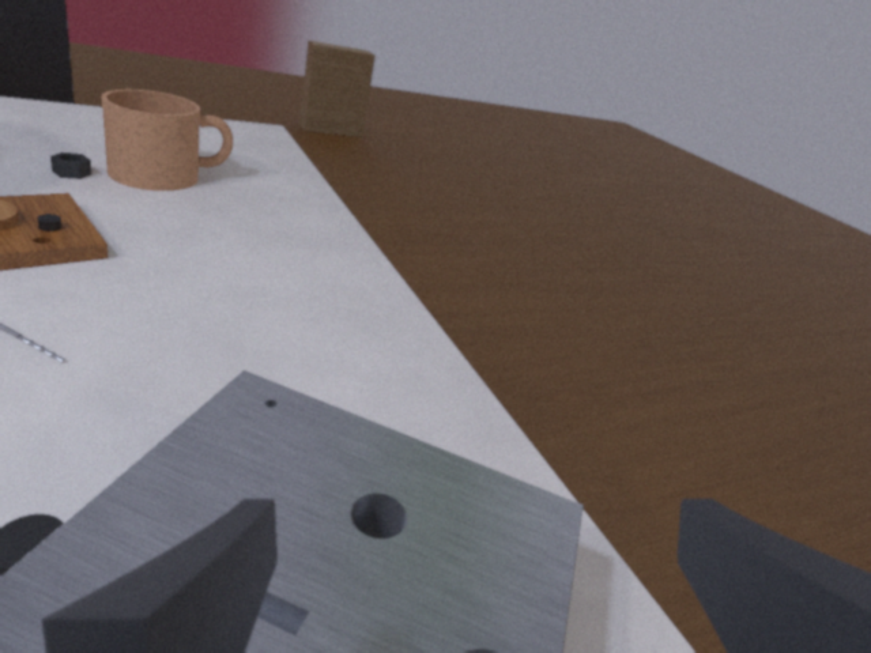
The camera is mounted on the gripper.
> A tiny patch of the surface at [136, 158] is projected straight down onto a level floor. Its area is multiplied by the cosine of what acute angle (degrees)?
89
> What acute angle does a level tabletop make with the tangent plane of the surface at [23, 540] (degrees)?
0
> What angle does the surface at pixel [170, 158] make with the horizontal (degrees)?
89
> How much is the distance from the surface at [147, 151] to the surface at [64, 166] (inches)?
2.7
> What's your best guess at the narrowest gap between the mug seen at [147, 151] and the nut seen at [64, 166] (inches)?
0.5
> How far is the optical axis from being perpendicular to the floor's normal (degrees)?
30
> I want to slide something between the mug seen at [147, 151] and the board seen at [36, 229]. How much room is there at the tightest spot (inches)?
2.5
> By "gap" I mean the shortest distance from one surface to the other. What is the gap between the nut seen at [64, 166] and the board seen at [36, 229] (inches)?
2.3
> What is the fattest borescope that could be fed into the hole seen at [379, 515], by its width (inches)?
0.8
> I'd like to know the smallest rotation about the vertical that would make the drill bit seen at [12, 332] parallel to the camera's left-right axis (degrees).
25
